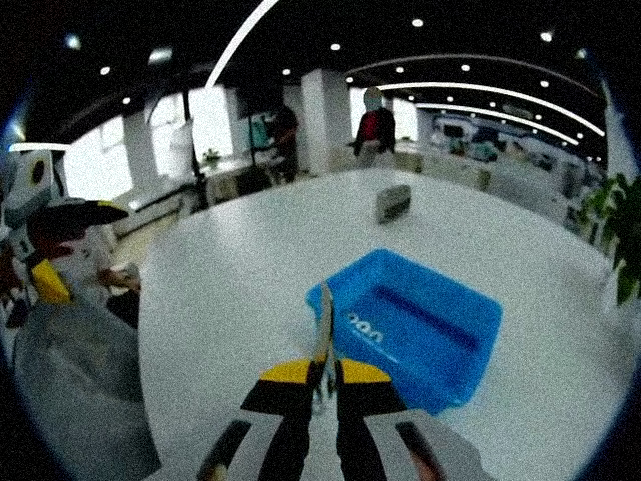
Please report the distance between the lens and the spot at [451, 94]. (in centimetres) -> 348.4 cm
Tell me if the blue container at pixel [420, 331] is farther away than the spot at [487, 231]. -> Nope
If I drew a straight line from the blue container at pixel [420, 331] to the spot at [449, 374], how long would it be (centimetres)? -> 6.4 cm
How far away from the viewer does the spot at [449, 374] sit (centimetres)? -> 15.6 cm
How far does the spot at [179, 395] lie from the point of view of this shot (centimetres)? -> 14.9 cm
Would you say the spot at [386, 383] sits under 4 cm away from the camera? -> Nope
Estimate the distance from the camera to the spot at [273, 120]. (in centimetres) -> 202.7 cm
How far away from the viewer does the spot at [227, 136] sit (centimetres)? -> 327.3 cm
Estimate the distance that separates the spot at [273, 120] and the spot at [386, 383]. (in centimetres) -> 258.5 cm
